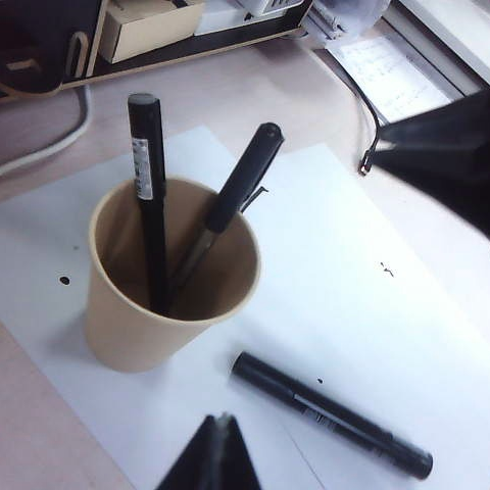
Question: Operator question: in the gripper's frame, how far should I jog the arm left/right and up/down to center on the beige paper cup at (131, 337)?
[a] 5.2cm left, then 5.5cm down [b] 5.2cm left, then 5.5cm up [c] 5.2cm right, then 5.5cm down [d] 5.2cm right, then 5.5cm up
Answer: [a] 5.2cm left, then 5.5cm down

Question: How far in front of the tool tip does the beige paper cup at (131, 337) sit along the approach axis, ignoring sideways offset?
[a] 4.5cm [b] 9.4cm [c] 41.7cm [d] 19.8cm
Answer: [b] 9.4cm

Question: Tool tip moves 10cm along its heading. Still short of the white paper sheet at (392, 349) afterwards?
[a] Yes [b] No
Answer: [a] Yes

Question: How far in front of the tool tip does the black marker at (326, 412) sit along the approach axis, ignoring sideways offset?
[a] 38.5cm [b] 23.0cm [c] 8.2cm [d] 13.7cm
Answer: [d] 13.7cm

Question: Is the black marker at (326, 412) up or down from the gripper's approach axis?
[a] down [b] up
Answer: [a] down

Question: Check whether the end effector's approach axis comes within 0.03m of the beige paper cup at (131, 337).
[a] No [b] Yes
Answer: [a] No

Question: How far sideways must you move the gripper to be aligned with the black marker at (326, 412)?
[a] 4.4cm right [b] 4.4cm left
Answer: [a] 4.4cm right

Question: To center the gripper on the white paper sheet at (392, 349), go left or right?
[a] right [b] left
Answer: [a] right

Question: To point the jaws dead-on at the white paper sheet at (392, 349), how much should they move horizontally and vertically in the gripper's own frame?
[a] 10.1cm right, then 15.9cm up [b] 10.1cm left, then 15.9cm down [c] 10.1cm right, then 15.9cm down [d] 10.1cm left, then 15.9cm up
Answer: [c] 10.1cm right, then 15.9cm down

